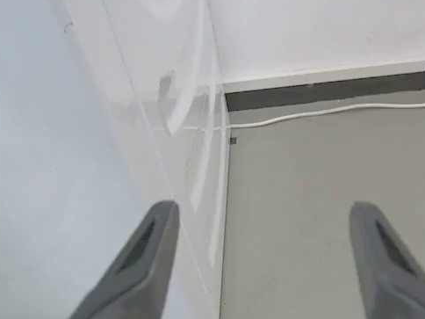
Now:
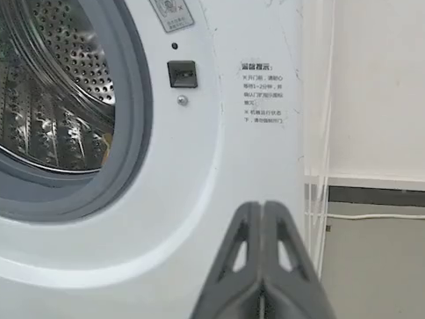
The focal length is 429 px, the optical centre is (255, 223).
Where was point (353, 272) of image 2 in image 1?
[261, 186]
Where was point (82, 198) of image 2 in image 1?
out of view
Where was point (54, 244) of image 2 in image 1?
out of view
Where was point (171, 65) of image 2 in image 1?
out of view
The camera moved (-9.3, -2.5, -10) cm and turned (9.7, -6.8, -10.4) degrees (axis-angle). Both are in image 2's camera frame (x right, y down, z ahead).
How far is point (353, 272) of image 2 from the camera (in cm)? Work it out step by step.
Match in image 1: (261, 186)
Lens distortion: small
Corrected for the turn = (261, 186) rotated by (-9.7, 6.8, 10.4) degrees = (312, 265)
Shift in x = 312 - 353 = -41 px
Pixels from centre = 312 - 255 = 57 px
Depth = (focal length * move right - pixels from centre * move ahead) / shift = (429 * (-9.3) - 57 * (-10)) / (-41) = (-3989.7 - (-570)) / (-41) = -3419.7 / (-41) = 83.4 cm
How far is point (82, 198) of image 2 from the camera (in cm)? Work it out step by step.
Match in image 1: out of view, so can't triangulate
Depth by eye: about 45.4 cm
